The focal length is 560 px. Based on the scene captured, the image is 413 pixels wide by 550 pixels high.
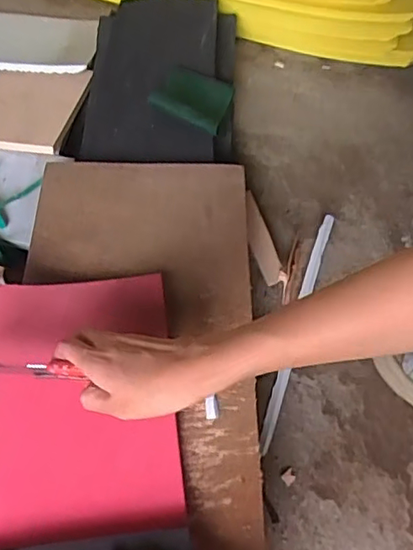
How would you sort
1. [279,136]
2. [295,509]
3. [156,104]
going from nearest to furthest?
1. [295,509]
2. [156,104]
3. [279,136]

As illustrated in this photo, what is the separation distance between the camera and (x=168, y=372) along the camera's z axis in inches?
15.37

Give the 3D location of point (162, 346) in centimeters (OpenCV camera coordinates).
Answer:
(-3.2, 5.2, 41.3)

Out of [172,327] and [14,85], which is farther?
[14,85]

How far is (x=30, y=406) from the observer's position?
18.25 inches

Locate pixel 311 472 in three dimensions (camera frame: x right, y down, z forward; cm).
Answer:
(9.9, 18.5, 54.3)

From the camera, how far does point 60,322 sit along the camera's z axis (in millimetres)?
497

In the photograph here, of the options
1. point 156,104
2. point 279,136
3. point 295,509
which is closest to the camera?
point 295,509

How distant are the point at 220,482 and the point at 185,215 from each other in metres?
0.26

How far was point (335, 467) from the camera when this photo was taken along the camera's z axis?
0.55 metres

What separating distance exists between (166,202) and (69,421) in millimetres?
250

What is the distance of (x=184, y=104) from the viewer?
66.9 centimetres

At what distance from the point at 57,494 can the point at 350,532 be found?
26.7 centimetres

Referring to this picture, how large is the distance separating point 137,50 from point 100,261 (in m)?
0.35

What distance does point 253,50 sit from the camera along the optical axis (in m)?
0.85

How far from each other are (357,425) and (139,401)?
27.2 cm

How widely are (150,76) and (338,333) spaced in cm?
46.6

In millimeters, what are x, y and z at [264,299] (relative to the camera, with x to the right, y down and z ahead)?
(65, 27, 633)

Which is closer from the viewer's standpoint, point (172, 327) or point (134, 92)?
point (172, 327)

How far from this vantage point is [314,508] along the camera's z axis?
1.734ft

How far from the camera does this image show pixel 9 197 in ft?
2.11

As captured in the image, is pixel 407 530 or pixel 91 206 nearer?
pixel 407 530

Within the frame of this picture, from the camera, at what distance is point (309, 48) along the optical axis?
2.761 feet
